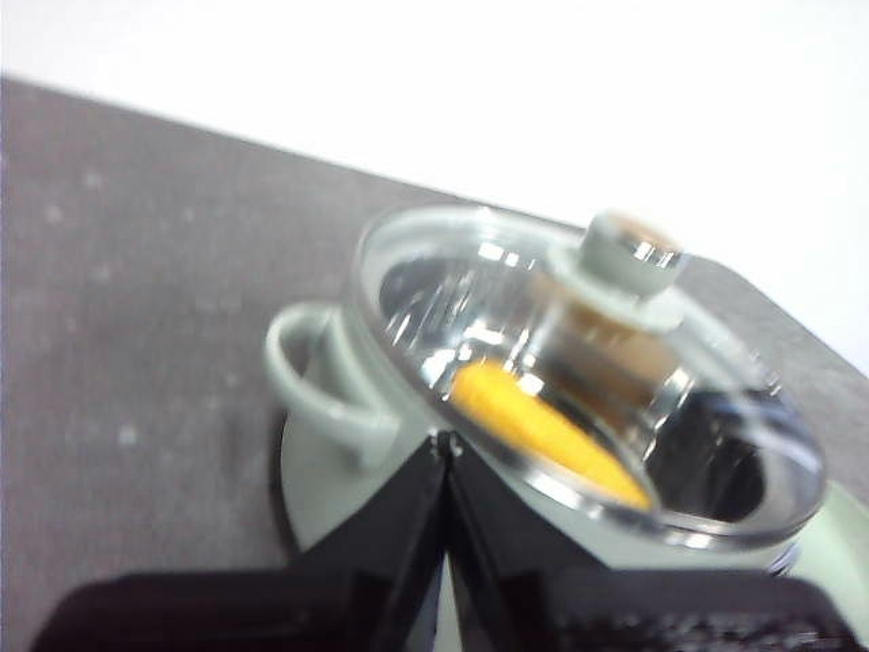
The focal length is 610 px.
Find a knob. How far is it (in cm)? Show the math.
Position in the image: (627, 257)
Edge pixels: (585, 234), (675, 276)
Size in the image = sqrt((675 - 585)^2 + (276 - 234)^2) = 99 px
Actual size: about 4.3 cm
Distance from the camera = focal length * actual size / size in the image = 610 * 4.3 / 99 = 26.5 cm
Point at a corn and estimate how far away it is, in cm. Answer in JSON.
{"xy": [543, 428], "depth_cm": 32.9}
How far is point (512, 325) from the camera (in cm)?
42.0
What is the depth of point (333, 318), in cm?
27.0
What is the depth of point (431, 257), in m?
0.360
